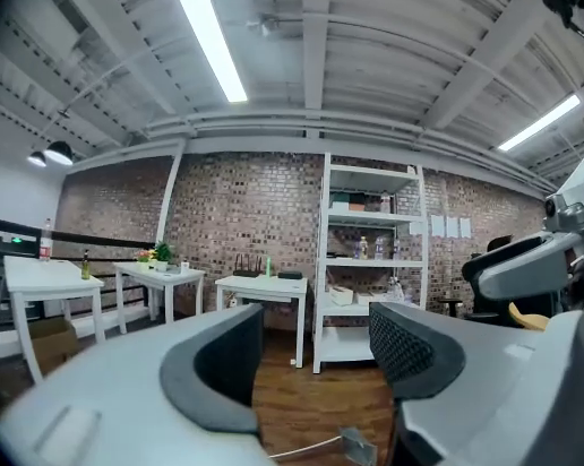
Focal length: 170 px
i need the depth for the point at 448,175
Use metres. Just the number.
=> 1.894
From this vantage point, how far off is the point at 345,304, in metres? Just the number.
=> 1.374
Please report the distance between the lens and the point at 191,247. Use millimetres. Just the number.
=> 2162
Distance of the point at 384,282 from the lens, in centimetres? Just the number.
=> 185.5
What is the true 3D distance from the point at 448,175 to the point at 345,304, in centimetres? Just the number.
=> 251.7
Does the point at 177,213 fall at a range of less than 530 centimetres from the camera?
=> Yes.
